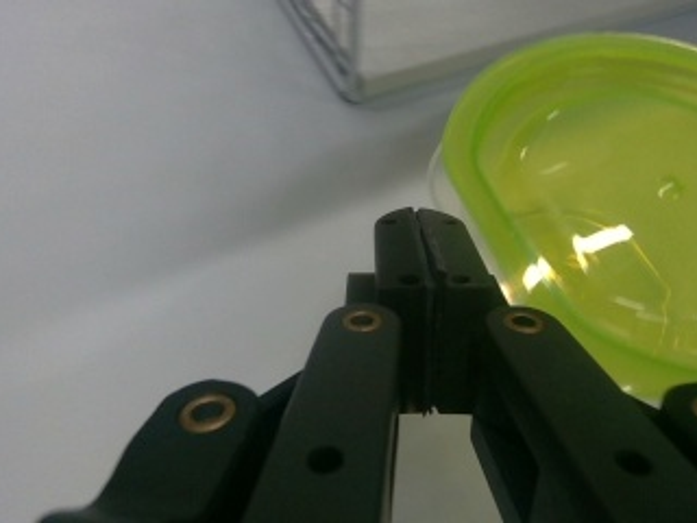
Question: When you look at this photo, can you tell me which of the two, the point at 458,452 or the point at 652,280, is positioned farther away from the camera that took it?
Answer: the point at 652,280

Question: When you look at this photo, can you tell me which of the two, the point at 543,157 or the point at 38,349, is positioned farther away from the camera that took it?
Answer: the point at 543,157

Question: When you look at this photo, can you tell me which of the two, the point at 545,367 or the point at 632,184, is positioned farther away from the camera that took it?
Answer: the point at 632,184

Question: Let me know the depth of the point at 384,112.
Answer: 0.198 meters

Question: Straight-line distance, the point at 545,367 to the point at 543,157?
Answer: 0.130 meters

